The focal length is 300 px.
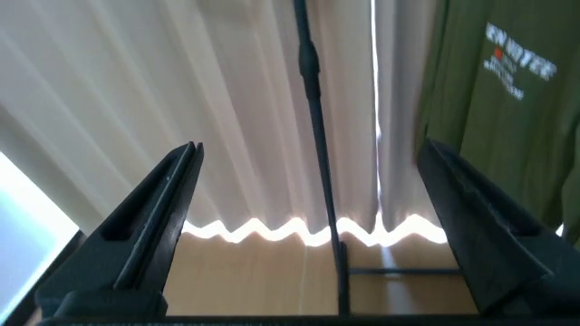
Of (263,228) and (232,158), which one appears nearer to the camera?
(232,158)

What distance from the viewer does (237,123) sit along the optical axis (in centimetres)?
88.9

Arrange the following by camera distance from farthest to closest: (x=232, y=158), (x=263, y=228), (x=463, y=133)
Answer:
(x=263, y=228) > (x=232, y=158) > (x=463, y=133)

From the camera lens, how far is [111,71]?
83.6cm

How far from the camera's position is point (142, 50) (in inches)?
30.49

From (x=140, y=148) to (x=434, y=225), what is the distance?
42.81 inches

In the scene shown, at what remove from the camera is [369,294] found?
3.267 ft

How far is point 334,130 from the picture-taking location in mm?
856

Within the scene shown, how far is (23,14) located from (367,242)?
1.259 meters

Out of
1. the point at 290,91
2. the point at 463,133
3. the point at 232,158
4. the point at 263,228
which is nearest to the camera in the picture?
the point at 463,133

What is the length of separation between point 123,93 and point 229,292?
78.5cm

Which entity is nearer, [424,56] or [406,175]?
[424,56]

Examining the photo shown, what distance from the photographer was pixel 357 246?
1.128 m

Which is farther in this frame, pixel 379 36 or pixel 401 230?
pixel 401 230

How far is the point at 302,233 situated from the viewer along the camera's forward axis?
118.1 cm

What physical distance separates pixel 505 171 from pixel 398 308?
0.633m

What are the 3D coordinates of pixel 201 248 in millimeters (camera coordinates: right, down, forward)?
(-378, 377, 1283)

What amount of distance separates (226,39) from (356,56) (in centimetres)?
31.5

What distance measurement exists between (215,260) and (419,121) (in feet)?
3.103

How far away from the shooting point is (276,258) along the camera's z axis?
1.168m

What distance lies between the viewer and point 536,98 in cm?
41.4

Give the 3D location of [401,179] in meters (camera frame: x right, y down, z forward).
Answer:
(0.359, 0.056, 0.935)

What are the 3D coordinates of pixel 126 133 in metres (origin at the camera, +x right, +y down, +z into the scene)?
(-0.550, -0.097, 0.998)
